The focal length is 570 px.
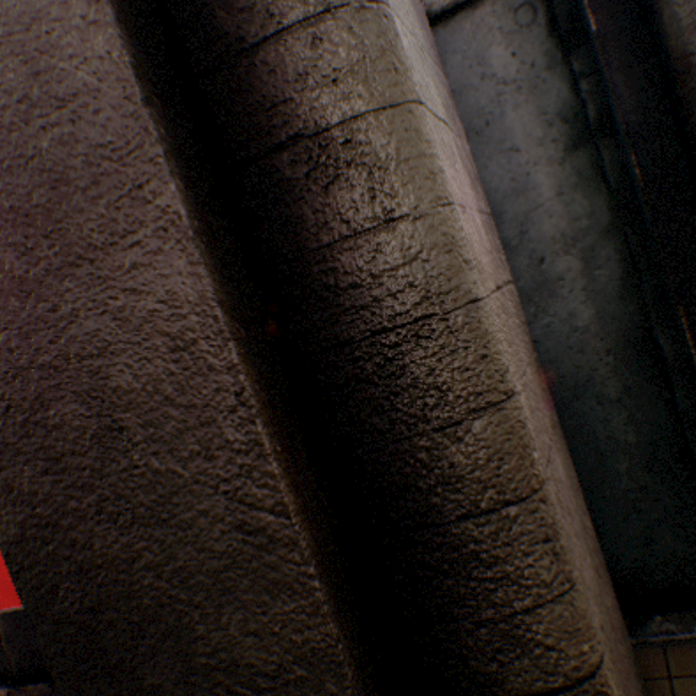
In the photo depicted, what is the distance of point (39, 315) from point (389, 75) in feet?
5.41

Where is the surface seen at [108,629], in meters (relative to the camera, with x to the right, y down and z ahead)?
(-1.01, 1.21, 2.49)

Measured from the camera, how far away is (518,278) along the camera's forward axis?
4.21 meters

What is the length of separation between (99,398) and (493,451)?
61.0 inches

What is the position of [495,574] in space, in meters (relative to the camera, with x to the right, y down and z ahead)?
(0.59, 0.90, 2.20)

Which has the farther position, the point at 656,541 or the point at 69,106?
the point at 656,541

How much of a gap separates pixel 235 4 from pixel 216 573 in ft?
7.13

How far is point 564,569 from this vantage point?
7.31ft

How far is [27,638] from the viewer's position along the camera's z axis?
710cm

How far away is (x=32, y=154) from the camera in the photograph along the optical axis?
2201 millimetres

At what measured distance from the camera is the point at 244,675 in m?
2.25

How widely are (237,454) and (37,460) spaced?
982 millimetres

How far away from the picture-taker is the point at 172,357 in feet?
6.94

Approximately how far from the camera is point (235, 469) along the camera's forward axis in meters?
2.09

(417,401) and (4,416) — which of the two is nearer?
(417,401)

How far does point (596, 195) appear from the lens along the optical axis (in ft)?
12.8

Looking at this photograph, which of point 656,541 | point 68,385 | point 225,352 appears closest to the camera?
point 225,352

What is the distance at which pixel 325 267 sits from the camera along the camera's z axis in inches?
88.1

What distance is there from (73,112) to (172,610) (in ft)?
6.33

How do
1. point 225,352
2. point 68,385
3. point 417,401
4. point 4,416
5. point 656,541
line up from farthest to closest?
point 656,541, point 4,416, point 68,385, point 417,401, point 225,352

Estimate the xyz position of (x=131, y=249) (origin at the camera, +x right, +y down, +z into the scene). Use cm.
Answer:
(-77, -35, 210)

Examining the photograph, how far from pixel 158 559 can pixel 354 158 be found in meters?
1.75

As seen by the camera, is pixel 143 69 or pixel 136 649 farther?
pixel 136 649
